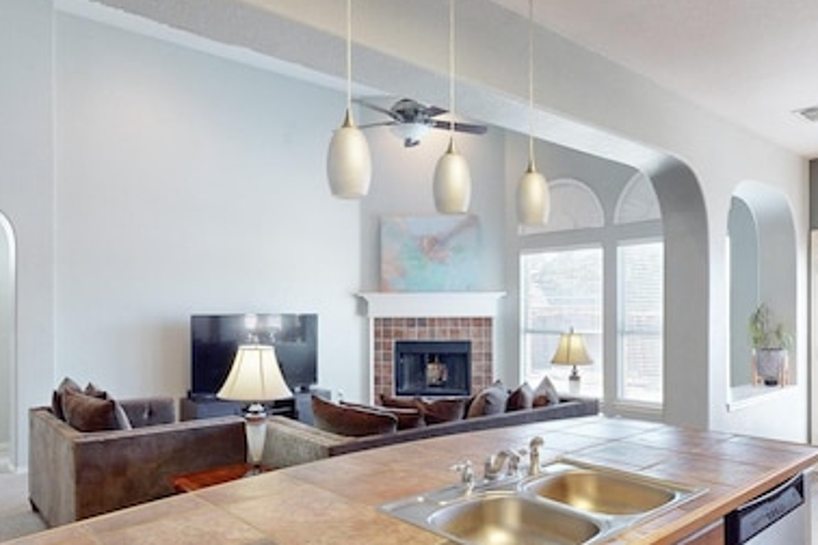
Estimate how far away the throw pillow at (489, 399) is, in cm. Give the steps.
Opposite edges: (467, 416), (508, 391)
Physical size ≈ 28.8 cm
Apparent size = √((508 - 467)² + (416 - 391)²) = 48 px
Focal length ≈ 630 px
Distance = focal length · physical size / apparent size = 630 · 28.8 / 48 = 378.0 cm
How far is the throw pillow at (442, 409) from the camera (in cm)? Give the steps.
Opposite edges: (420, 408), (469, 402)
Physical size ≈ 28.4 cm
Apparent size = √((469 - 420)² + (408 - 402)²) = 49 px
Distance = focal length · physical size / apparent size = 630 · 28.4 / 49 = 365.1 cm
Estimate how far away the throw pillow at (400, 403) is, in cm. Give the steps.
Opposite edges: (376, 399), (418, 404)
Physical size ≈ 25.5 cm
Apparent size = √((418 - 376)² + (404 - 399)²) = 42 px
Distance = focal length · physical size / apparent size = 630 · 25.5 / 42 = 382.5 cm
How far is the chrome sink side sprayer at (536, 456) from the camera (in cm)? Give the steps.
Opposite edges: (537, 436), (532, 476)
Physical size ≈ 12.3 cm
Apparent size = √((537 - 532)² + (476 - 436)²) = 40 px
Distance = focal length · physical size / apparent size = 630 · 12.3 / 40 = 193.7 cm
